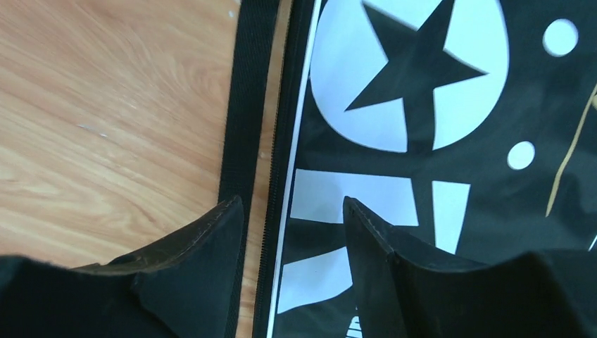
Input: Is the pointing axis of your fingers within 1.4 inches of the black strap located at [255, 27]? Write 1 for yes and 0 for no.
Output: 0
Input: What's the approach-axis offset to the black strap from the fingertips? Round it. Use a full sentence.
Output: The approach depth from the fingertips to the black strap is about 3 inches.
